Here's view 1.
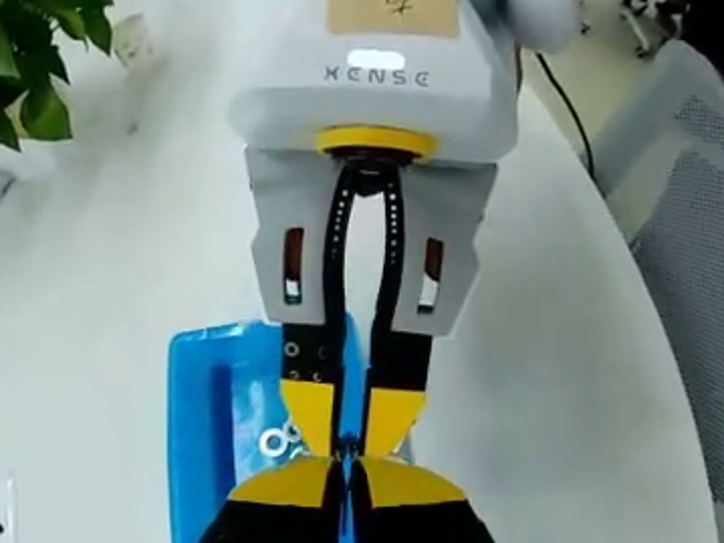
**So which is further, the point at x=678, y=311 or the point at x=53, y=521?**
the point at x=678, y=311

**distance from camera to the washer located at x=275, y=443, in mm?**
266 mm

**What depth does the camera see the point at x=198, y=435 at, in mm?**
253 mm

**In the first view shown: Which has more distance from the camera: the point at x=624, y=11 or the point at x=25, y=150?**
the point at x=624, y=11

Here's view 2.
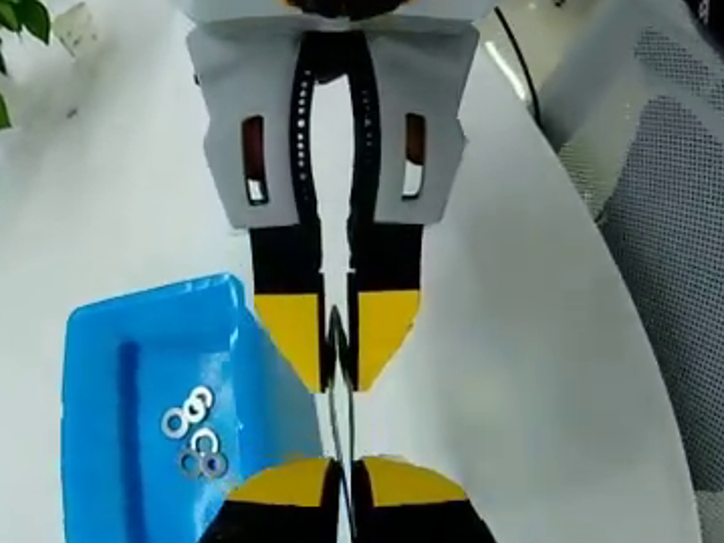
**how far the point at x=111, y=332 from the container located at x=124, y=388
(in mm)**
39 mm

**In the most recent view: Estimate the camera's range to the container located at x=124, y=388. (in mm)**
245 mm

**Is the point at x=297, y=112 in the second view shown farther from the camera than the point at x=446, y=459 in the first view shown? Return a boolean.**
false

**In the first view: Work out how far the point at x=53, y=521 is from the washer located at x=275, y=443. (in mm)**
219 mm

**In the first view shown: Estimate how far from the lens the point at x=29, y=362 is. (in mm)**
316 mm

